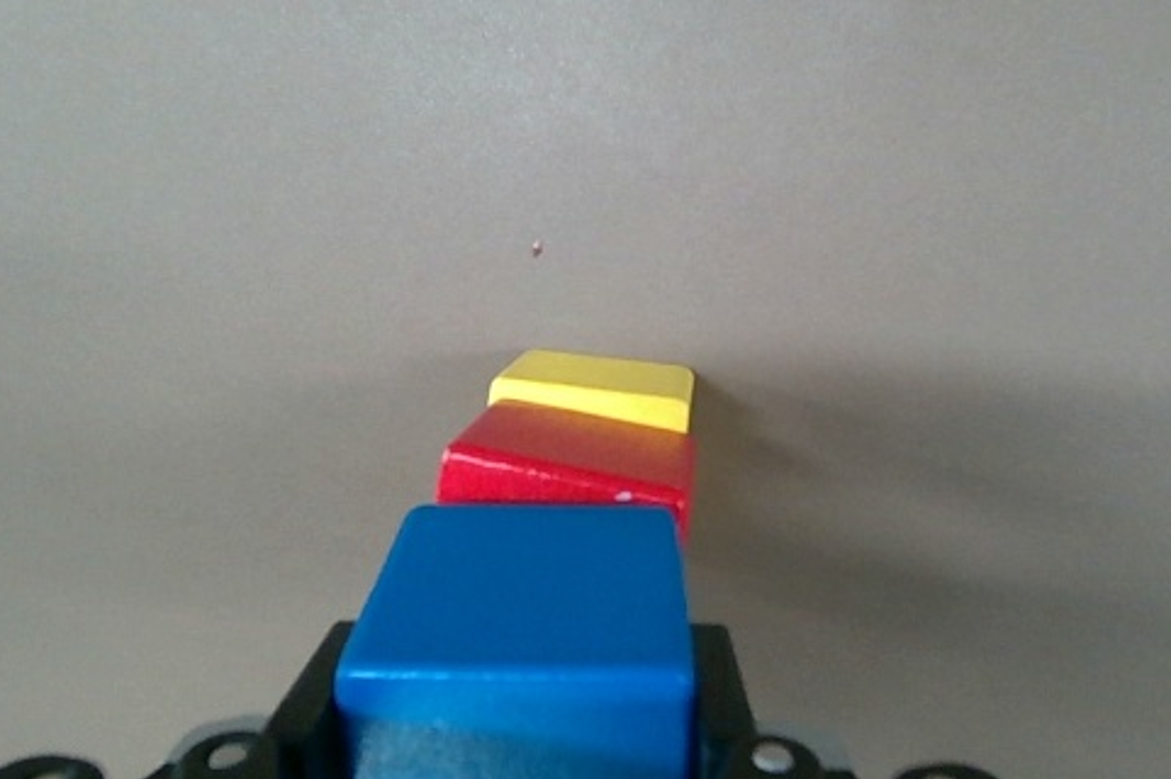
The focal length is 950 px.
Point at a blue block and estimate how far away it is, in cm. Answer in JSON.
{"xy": [519, 709], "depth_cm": 12.5}
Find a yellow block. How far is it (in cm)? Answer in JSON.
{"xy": [595, 390], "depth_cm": 23.5}
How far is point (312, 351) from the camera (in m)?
0.28
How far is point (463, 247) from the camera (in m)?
0.27
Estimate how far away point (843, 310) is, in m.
0.27
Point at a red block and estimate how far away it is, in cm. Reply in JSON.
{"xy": [563, 468], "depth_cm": 18.5}
